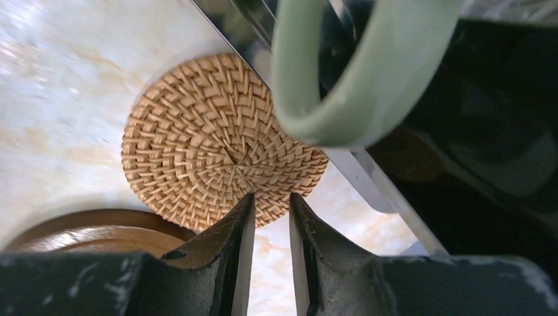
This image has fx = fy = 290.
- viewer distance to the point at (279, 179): 5.7 inches
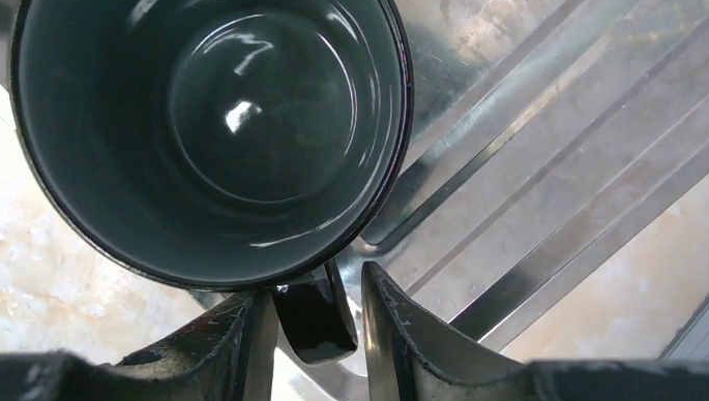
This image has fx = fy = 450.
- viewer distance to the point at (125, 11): 4.8 inches
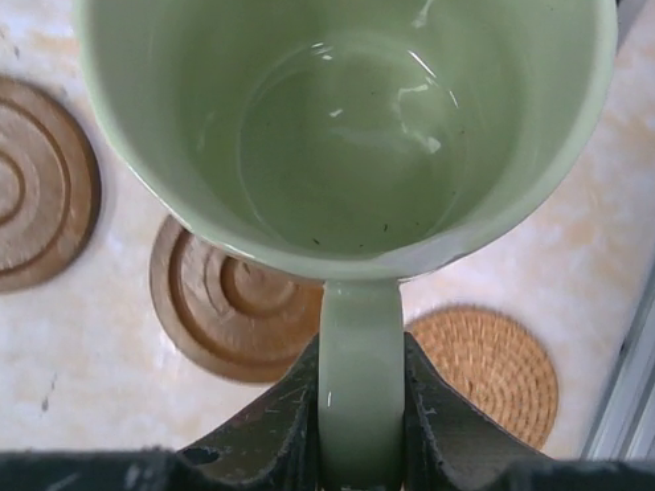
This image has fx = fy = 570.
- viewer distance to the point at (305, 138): 6.1 inches
